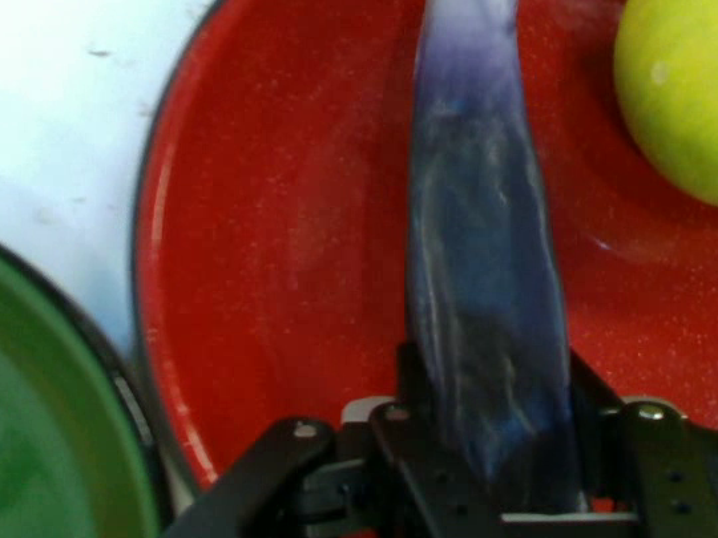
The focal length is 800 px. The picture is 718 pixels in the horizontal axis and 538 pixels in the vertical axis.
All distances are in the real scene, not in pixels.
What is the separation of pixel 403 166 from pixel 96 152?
0.098 meters

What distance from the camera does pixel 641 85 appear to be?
8.50 inches

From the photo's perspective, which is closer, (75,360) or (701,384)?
(75,360)

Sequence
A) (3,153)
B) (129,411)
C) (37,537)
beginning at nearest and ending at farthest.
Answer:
(129,411), (37,537), (3,153)

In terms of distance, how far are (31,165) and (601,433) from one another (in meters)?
0.195

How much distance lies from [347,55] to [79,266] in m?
0.107

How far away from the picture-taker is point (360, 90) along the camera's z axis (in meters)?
0.255

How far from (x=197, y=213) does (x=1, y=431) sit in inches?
3.42

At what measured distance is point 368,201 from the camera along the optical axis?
251 millimetres

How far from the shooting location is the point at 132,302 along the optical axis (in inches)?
8.51

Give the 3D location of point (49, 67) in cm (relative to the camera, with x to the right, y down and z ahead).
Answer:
(-10.1, -6.6, 26.0)

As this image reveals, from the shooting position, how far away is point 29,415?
235 millimetres

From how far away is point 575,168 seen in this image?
0.255 m

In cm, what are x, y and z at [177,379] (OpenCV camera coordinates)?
(-4.8, 2.9, 21.3)

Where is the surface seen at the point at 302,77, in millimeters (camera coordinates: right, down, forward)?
(-18, -60, 250)

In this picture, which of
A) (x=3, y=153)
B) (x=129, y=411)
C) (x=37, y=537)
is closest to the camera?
(x=129, y=411)

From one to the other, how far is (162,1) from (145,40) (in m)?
0.014

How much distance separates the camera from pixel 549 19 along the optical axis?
0.859ft

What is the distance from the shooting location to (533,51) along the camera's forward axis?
26.0 centimetres

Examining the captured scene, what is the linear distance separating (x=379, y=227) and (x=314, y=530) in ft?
0.439

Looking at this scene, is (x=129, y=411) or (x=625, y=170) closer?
(x=129, y=411)

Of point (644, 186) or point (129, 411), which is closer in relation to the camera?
point (129, 411)

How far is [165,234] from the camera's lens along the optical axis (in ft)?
0.723
